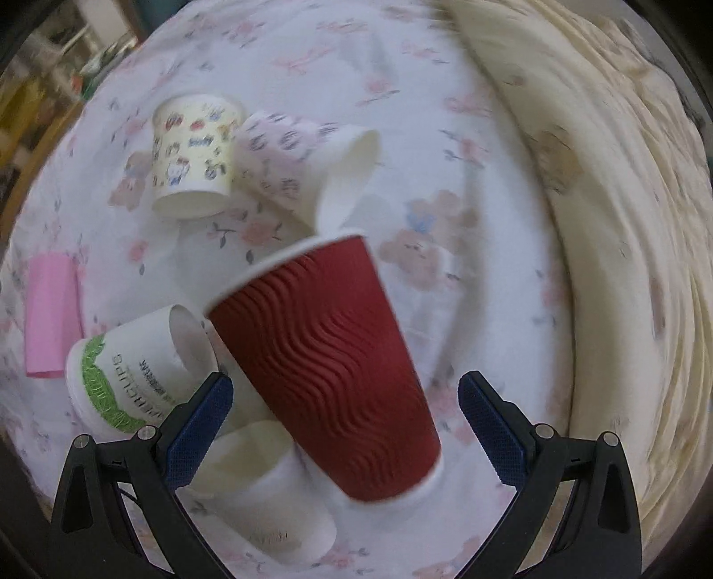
In this image, the depth of the point at (187, 177) is roughly 11.9 centimetres.
Measured in 3D, the distance from the point at (187, 177) to the point at (342, 508) is 22.7 centimetres.
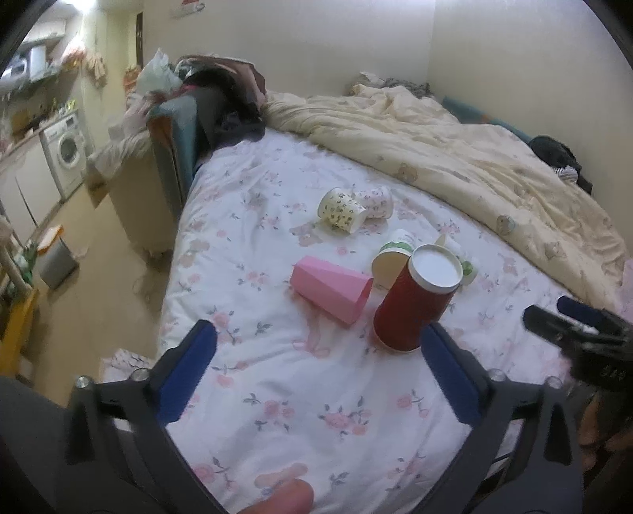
In this image, the depth of the point at (275, 163) is roughly 61.2 centimetres.
Measured in 3D, the distance from the point at (456, 266) to the point at (144, 301) is 106.3 centimetres.
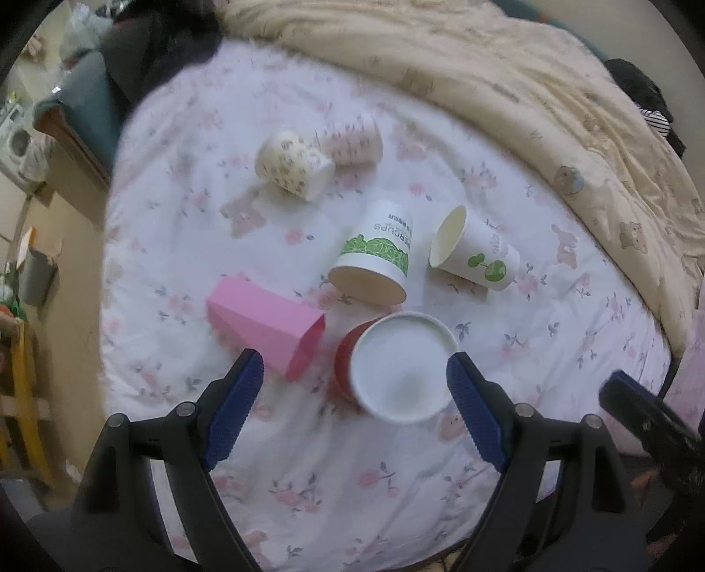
In this image, the depth of the point at (436, 379) is roughly 13.0 centimetres.
Measured in 3D, the distance from the point at (495, 76) to the point at (188, 239) is 55.1 centimetres.
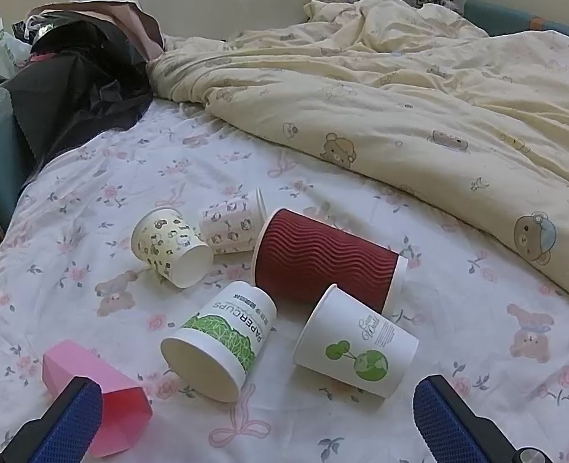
In this image, the depth of the point at (101, 353) is roughly 31.8 centimetres.
Measured in 3D, the distance from the point at (235, 383) to the point at (351, 283) is 12.8 centimetres.
